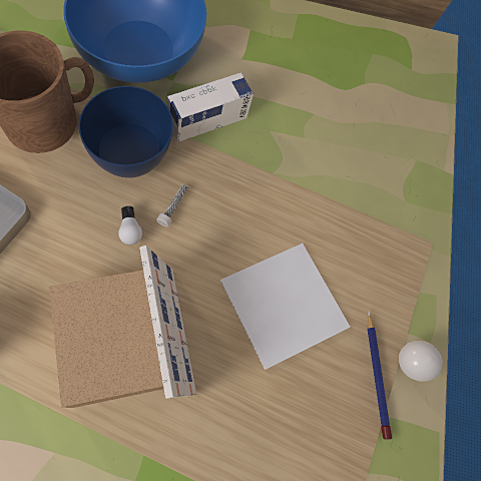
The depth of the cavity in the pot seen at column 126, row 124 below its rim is 5.2 centimeters.
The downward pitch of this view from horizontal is 68°.
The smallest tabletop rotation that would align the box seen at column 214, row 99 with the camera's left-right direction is 26°.
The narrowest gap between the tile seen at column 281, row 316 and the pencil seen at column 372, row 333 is 1.8 centimeters.
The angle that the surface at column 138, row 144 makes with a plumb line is 90°.
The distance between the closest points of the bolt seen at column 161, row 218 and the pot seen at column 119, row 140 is 3.5 centimeters.
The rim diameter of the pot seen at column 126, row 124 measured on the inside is 9.8 centimeters.
